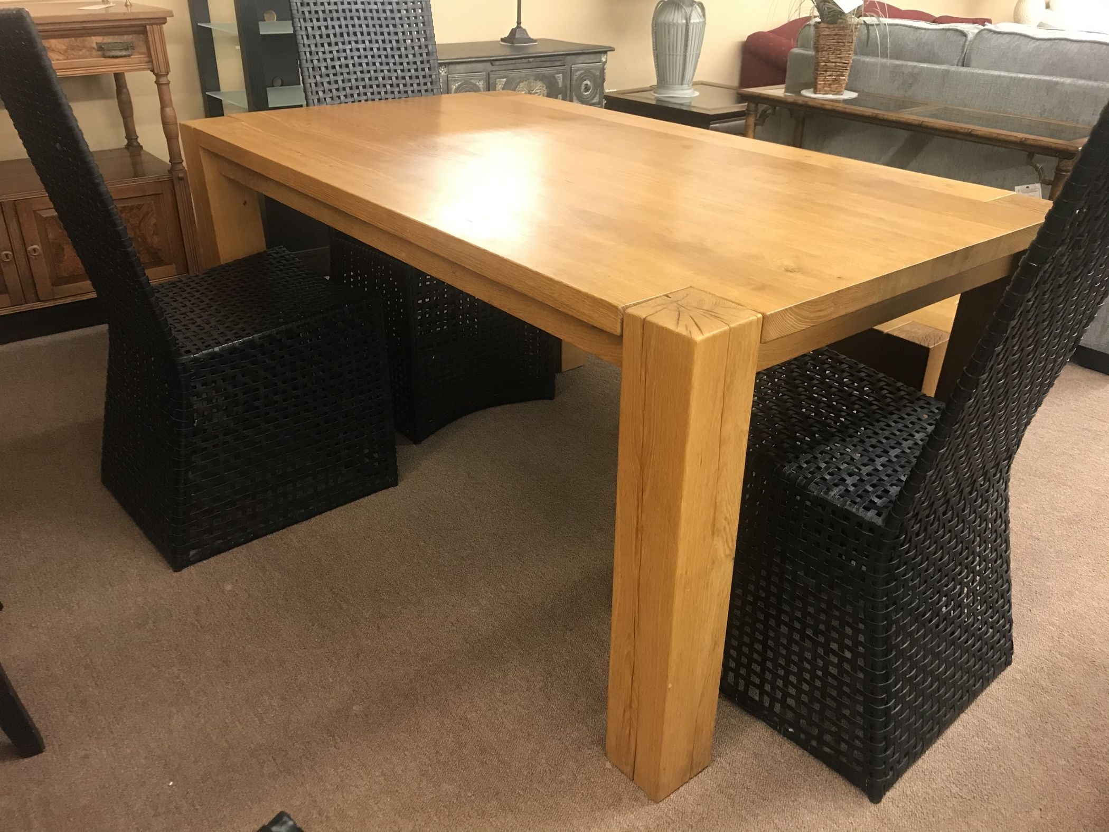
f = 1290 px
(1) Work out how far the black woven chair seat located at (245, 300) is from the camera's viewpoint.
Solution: The camera is 8.9 ft from the black woven chair seat located at (245, 300).
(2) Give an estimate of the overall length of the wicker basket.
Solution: I'd guess 0.7 ft.
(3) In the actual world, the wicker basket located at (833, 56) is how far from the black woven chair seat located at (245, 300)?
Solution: 7.1 ft
